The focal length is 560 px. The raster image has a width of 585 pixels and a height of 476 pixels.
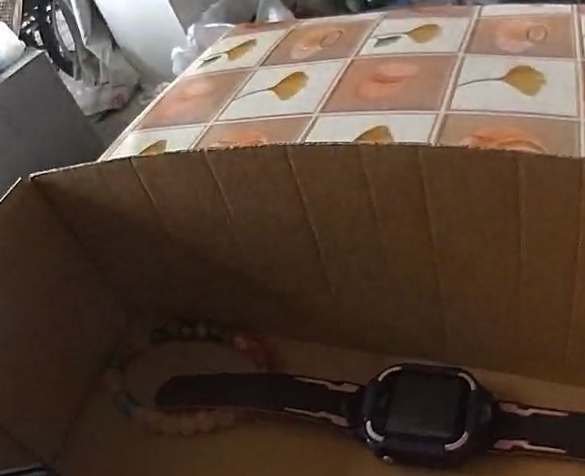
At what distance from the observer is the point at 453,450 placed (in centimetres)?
19.4

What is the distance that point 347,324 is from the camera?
24.8 cm

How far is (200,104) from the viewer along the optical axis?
1.710 ft

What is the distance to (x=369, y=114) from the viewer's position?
1.368ft

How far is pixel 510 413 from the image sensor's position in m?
0.201

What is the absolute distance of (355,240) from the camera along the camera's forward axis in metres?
0.216

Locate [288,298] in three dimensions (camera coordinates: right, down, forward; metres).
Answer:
(-0.002, 0.027, 0.253)

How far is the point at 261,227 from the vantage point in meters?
0.231

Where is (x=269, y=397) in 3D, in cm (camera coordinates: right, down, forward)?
(-1.0, 7.0, 24.0)

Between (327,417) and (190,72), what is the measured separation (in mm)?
465

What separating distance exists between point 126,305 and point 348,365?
13.0cm

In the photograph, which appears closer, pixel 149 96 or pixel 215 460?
pixel 215 460

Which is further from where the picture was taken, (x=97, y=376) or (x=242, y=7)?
(x=242, y=7)

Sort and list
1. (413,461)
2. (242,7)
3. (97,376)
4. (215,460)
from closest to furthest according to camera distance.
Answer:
(413,461) < (215,460) < (97,376) < (242,7)

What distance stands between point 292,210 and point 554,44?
35.3 cm

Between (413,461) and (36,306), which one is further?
(36,306)

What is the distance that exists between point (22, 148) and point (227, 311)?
1.382m

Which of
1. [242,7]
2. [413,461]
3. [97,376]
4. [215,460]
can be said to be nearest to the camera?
[413,461]

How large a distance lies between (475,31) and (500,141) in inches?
7.57

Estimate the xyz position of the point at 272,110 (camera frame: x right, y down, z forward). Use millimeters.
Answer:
(-16, -108, 465)

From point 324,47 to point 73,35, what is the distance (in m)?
1.577

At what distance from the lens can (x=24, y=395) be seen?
0.236m

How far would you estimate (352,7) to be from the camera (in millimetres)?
1893
